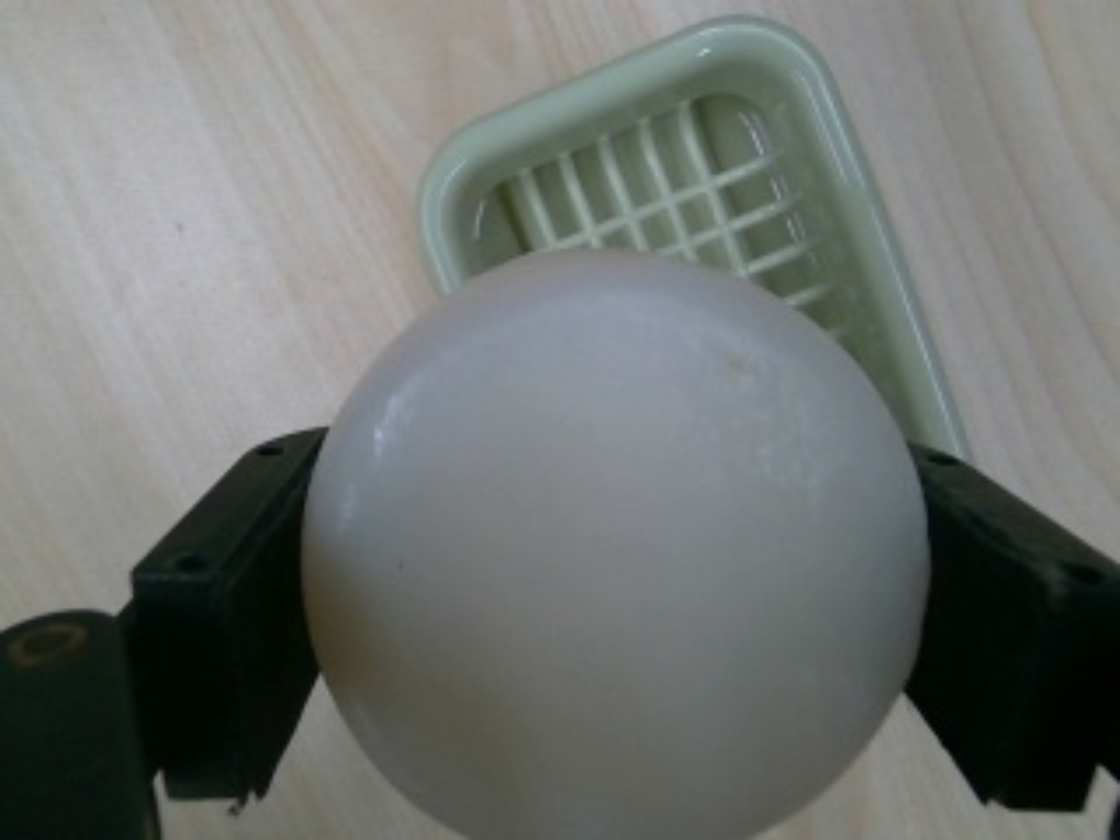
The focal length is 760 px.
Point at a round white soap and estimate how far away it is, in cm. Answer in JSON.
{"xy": [617, 551], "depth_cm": 7.2}
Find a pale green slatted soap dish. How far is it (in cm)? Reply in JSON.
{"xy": [684, 155], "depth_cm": 15.1}
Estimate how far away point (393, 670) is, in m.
0.077
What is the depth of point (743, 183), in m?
0.152
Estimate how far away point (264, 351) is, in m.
0.180
